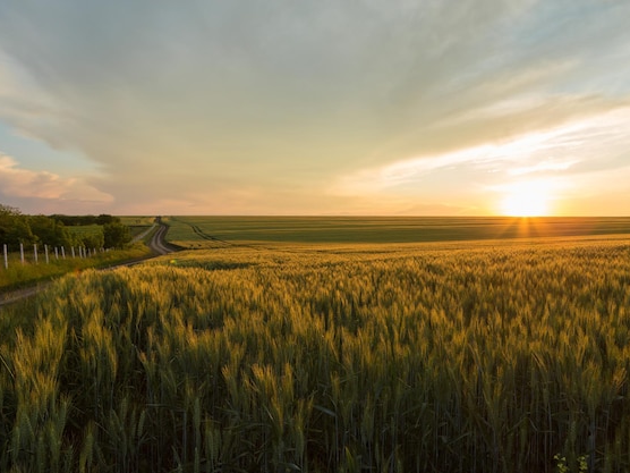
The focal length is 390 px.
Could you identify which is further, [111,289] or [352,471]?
[111,289]

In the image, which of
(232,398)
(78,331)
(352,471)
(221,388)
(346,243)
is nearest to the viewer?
(352,471)

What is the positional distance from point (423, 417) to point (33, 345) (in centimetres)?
337

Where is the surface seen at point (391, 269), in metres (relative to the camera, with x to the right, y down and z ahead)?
(1.92, 0.83, 9.90)

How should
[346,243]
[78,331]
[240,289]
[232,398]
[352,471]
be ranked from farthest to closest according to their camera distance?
[346,243], [240,289], [78,331], [232,398], [352,471]

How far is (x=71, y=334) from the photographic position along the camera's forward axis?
399 cm

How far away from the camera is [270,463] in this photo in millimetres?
2233

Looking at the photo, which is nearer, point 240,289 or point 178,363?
point 178,363

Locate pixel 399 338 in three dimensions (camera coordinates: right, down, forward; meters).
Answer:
(0.70, 0.85, 3.27)

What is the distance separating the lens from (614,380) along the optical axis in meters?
2.33

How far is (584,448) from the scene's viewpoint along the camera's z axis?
7.59 feet

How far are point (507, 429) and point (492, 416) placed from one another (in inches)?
10.8

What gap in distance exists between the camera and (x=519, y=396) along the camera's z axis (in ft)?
8.95

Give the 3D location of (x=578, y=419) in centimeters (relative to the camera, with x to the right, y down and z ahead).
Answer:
(152, 105, 230)

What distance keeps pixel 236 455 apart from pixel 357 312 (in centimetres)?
267

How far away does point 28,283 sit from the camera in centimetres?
2083

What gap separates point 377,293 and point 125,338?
3381 millimetres

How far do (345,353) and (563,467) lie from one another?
1.34 metres

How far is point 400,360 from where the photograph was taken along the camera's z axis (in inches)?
106

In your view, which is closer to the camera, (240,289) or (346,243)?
(240,289)

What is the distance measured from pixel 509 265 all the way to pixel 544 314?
6.33 metres

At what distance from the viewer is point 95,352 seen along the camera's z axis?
3194mm

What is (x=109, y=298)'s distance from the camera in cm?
605
